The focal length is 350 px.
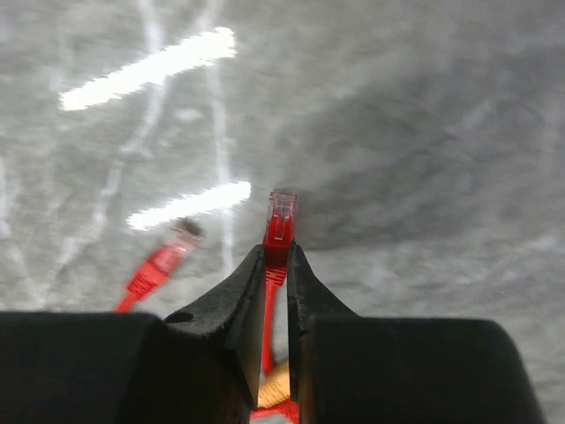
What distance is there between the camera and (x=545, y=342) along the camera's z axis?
17.2 cm

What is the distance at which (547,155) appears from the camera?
129 millimetres

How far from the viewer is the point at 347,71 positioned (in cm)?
12.1

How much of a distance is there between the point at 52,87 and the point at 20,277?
10.5 centimetres

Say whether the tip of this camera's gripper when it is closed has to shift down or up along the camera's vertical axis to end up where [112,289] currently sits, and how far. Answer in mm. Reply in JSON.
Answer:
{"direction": "down", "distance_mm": 22}

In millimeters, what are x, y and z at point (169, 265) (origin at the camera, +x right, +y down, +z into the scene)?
(-57, 26, 164)

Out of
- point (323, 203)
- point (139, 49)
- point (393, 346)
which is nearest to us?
point (393, 346)

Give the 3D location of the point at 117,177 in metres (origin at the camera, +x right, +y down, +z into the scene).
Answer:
(-0.072, -0.014, 0.146)

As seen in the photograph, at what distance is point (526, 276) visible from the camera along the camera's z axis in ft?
0.508

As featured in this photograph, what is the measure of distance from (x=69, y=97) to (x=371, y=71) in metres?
0.113

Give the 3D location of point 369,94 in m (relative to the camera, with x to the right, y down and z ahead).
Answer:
(0.029, -0.041, 0.124)

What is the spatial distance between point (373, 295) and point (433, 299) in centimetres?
2.9

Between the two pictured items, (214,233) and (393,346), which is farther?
(214,233)

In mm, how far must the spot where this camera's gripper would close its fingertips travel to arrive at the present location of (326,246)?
23

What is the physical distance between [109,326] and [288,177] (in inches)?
4.39

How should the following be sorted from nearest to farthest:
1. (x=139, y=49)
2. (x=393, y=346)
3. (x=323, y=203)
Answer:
(x=393, y=346) < (x=139, y=49) < (x=323, y=203)

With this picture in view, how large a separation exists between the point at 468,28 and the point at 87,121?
0.142 meters

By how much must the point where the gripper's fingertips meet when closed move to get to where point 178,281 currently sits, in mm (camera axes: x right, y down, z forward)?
(-49, 16, 21)

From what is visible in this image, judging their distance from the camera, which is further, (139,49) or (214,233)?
(214,233)

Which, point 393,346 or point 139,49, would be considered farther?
point 139,49

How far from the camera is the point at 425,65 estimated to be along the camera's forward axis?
0.118 metres

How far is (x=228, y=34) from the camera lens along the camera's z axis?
0.118m

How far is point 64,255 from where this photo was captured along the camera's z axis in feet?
0.550

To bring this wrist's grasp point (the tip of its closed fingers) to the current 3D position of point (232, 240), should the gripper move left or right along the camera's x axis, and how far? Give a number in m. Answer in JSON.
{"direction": "left", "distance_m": 0.020}

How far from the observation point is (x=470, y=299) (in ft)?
0.535

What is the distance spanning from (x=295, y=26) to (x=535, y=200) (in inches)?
4.51

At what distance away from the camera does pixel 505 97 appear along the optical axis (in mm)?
121
